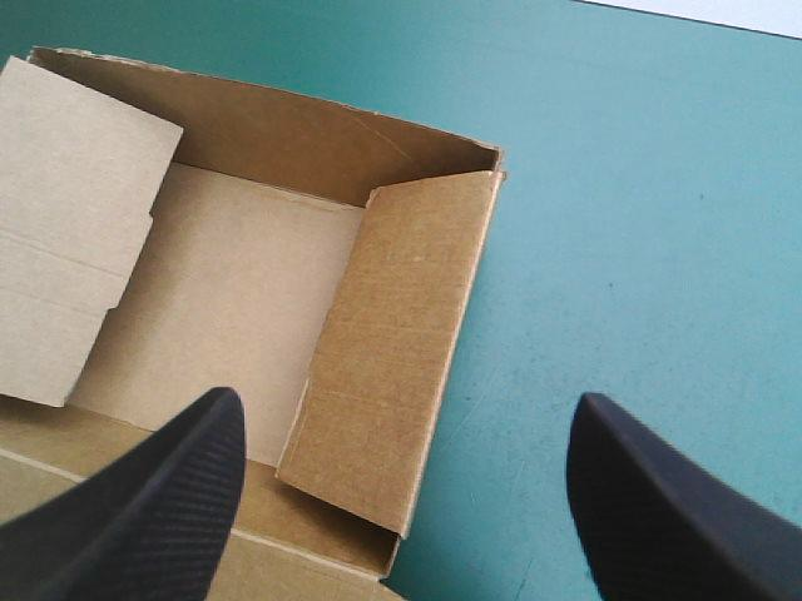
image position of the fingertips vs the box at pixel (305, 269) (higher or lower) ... lower
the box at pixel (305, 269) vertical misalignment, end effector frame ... down by 7 centimetres
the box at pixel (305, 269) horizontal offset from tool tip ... left by 7 centimetres
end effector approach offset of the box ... 29 centimetres
